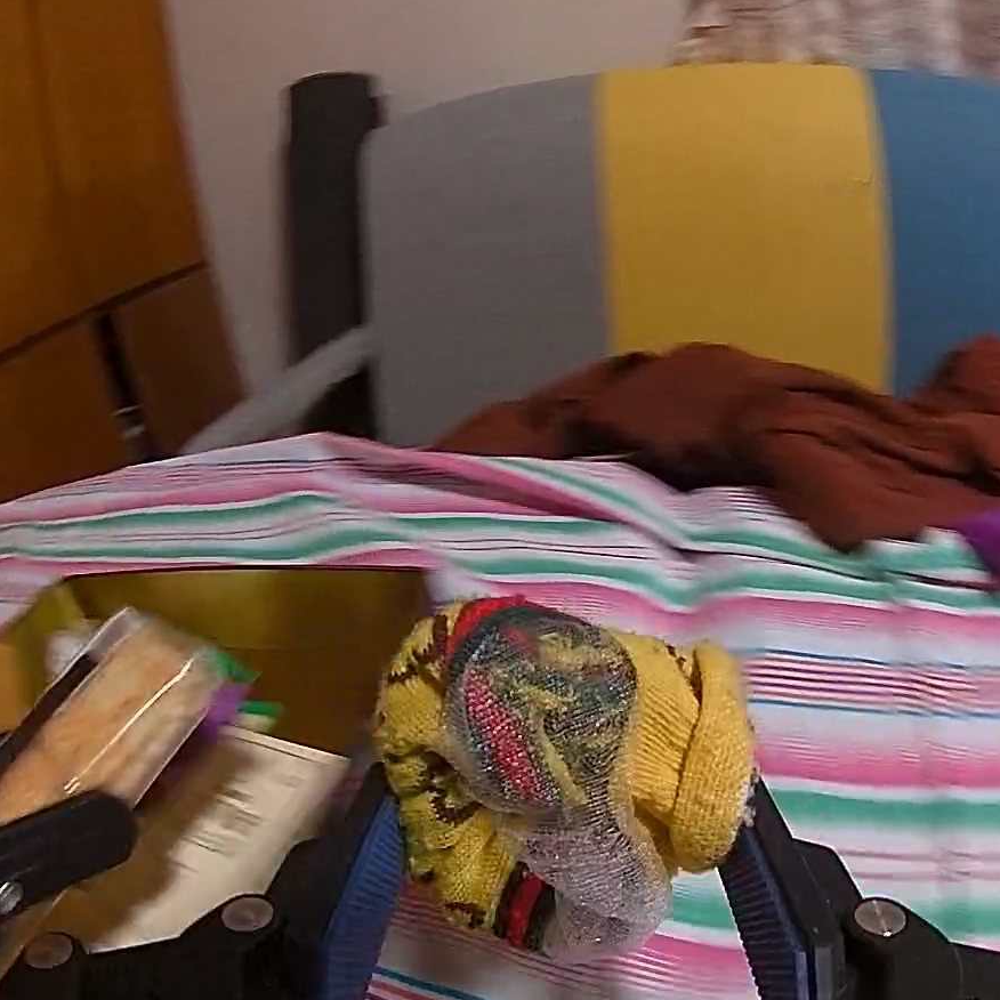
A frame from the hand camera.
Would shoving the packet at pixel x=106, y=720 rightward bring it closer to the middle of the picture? Yes.
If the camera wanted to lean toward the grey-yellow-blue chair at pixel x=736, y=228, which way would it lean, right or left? Right.
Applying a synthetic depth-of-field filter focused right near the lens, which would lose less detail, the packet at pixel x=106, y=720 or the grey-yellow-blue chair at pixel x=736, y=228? The packet.
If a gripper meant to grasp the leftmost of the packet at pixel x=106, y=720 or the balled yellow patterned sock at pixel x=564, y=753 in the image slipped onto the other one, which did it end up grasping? The balled yellow patterned sock.
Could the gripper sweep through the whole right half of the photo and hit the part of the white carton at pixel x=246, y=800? No.
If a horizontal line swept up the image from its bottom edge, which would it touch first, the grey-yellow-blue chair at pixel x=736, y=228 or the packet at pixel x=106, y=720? The packet.
